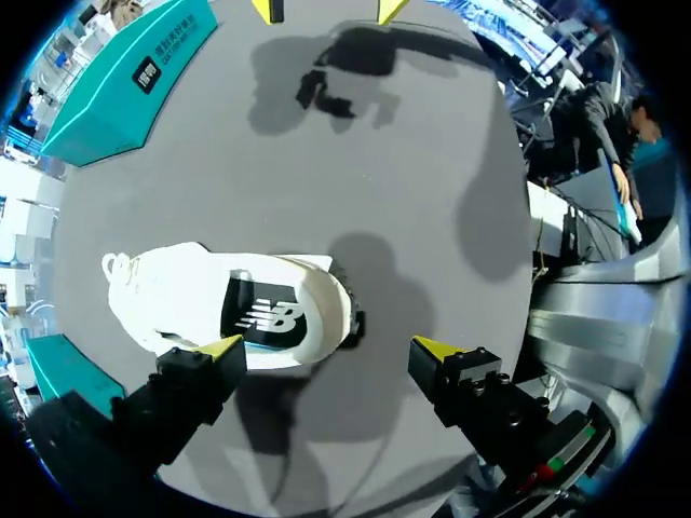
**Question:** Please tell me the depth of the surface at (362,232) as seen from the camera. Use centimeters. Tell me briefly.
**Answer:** The range from the camera to the surface at (362,232) is 23.7 centimeters.

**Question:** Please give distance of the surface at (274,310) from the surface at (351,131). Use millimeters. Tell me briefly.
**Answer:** The surface at (274,310) and the surface at (351,131) are 217 millimeters apart.

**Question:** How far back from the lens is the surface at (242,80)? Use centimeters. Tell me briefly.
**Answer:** Looking through the camera, the surface at (242,80) is about 24.5 centimeters away.

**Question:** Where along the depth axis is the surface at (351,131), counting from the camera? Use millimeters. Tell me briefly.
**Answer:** Relative to the camera, the surface at (351,131) sits at a depth of 244 millimeters.

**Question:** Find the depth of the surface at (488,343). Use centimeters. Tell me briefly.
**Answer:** The surface at (488,343) lies at roughly 23.4 centimeters from the camera.

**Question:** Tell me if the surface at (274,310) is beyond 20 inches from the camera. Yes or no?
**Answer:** no

